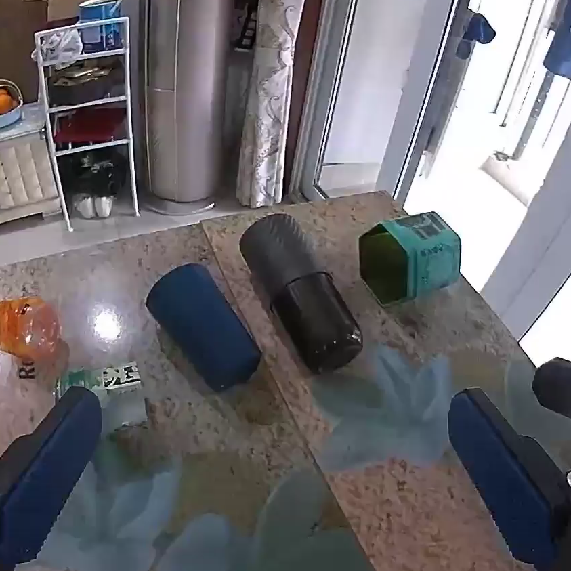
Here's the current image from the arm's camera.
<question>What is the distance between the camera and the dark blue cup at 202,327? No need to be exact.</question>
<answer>Approx. 38 cm</answer>
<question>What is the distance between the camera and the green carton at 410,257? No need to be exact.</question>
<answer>Approx. 44 cm</answer>
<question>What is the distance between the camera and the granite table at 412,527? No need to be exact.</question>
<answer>Approx. 32 cm</answer>
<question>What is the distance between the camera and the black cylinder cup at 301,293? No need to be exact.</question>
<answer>Approx. 42 cm</answer>
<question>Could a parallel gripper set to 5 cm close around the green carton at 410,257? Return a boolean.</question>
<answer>False</answer>
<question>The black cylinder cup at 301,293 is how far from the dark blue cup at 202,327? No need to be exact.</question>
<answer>Approx. 11 cm</answer>
